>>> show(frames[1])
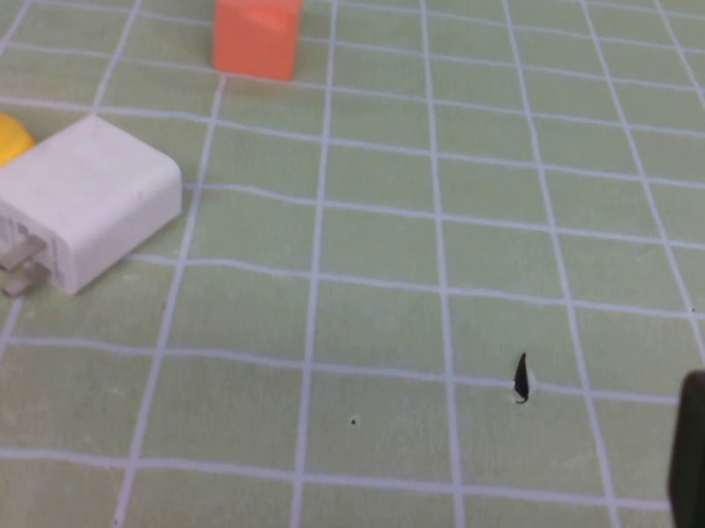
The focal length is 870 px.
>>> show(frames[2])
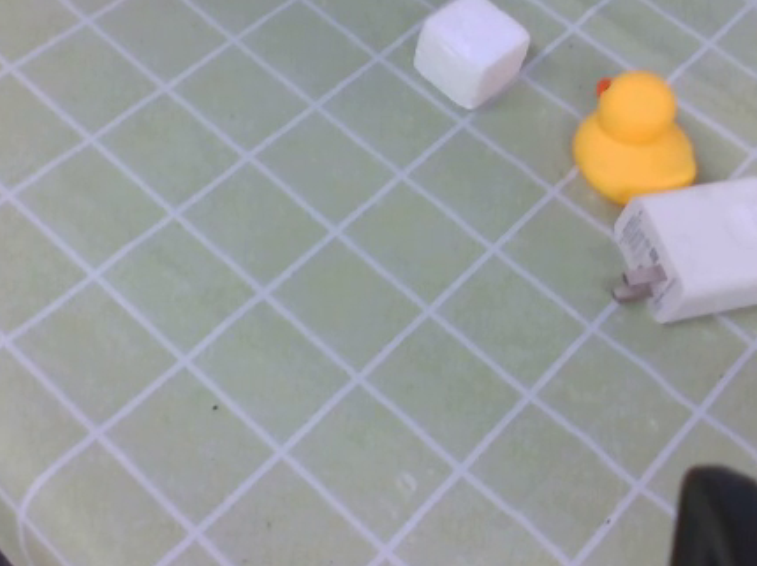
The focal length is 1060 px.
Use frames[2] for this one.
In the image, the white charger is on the right.
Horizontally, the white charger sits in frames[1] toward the left.
